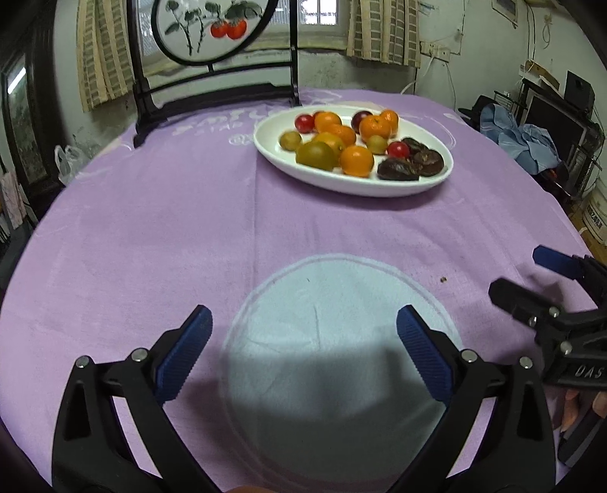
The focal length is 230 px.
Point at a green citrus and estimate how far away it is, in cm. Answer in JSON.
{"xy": [315, 156], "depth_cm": 20.6}
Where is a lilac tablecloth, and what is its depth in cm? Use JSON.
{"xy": [152, 228], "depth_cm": 19.5}
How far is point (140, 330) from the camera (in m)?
0.128
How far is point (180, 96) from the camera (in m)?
0.846
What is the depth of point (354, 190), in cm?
19.6
